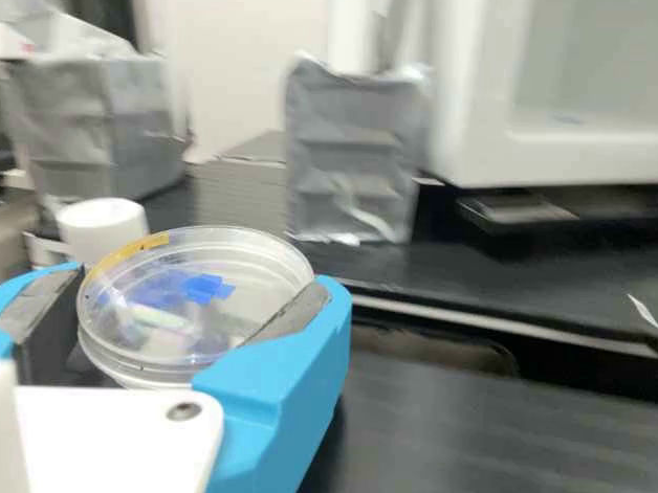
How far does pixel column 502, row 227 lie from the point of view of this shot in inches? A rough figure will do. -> 12 inches
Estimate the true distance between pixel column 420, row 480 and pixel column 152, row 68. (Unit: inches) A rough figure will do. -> 15 inches
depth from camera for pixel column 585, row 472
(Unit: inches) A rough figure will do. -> 6 inches
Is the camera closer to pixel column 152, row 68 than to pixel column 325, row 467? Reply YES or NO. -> NO
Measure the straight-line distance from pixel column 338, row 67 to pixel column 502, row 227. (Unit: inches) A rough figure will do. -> 6 inches
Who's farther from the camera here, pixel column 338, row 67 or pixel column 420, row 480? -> pixel column 338, row 67
